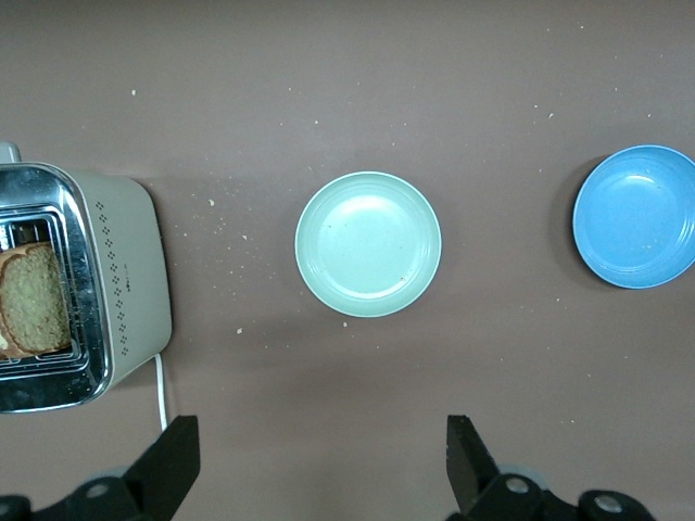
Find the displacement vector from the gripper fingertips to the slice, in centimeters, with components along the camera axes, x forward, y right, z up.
(24.6, -30.0, 0.0)

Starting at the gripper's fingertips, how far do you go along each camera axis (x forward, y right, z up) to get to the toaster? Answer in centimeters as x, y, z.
(26.5, -24.9, 10.9)

